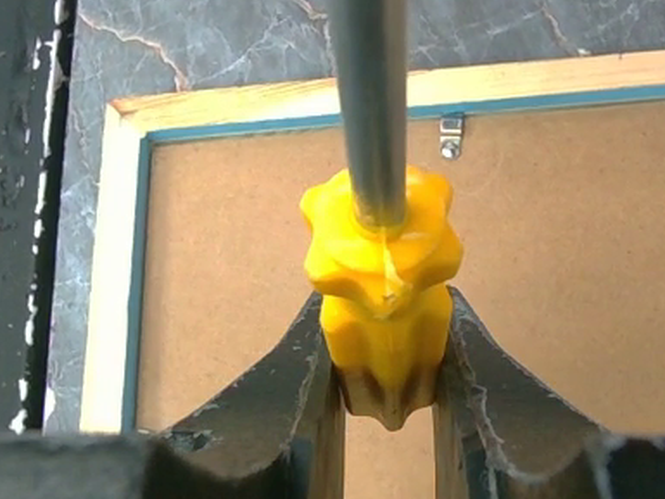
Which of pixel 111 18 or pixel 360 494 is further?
pixel 111 18

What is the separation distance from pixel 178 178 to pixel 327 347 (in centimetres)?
19.4

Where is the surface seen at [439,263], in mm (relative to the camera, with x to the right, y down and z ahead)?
(11, 1, 77)

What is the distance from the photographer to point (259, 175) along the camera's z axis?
283mm

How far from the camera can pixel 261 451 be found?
0.236ft

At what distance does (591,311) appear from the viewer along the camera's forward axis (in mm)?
247

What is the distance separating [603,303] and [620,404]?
0.111 feet

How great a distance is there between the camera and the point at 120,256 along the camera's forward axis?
274mm

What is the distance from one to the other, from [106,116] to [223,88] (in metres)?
0.047

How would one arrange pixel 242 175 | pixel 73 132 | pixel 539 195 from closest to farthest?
pixel 539 195
pixel 242 175
pixel 73 132

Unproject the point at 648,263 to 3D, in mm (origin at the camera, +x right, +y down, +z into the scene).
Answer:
(109, 5, 248)

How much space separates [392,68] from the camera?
60 mm

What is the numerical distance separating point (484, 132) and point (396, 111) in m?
0.217

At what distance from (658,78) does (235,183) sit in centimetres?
15.9

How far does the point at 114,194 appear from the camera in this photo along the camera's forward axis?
0.923 ft

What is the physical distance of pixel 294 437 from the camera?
7.7cm

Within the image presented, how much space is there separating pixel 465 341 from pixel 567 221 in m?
0.163

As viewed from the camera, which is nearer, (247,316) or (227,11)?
(247,316)

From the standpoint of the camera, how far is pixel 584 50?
0.931 feet

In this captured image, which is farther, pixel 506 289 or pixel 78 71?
pixel 78 71

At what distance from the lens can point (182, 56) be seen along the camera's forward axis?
315mm

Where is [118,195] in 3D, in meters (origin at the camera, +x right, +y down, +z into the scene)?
(-0.078, -0.020, 0.281)

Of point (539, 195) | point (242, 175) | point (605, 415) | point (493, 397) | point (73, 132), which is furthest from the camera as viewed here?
point (73, 132)
